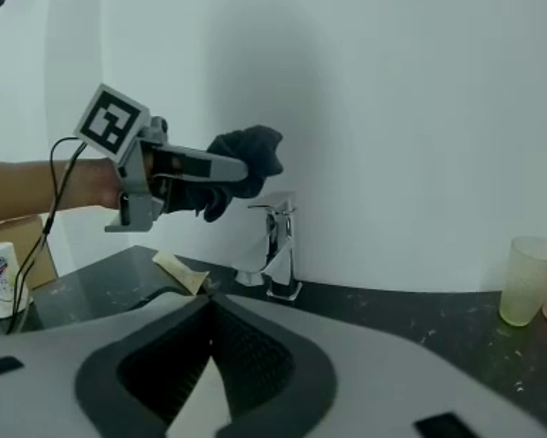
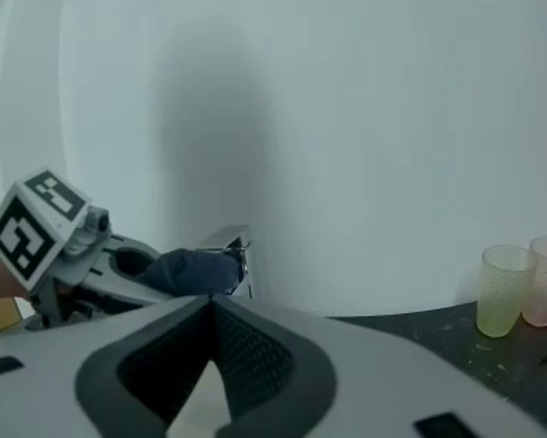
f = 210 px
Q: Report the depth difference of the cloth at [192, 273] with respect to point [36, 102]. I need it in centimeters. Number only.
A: -14
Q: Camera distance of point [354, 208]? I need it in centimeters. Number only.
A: 34
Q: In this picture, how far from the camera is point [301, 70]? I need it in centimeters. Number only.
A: 30
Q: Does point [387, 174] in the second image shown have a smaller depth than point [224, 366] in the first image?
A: No.
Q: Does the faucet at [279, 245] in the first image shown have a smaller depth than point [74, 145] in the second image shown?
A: Yes.
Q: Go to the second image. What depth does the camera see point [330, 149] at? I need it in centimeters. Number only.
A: 32
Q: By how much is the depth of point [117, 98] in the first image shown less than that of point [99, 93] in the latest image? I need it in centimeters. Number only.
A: 22
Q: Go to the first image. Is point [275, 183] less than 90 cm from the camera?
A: Yes.
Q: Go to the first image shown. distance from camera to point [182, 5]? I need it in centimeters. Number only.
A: 33
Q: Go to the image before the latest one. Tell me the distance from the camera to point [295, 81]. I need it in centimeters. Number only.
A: 33
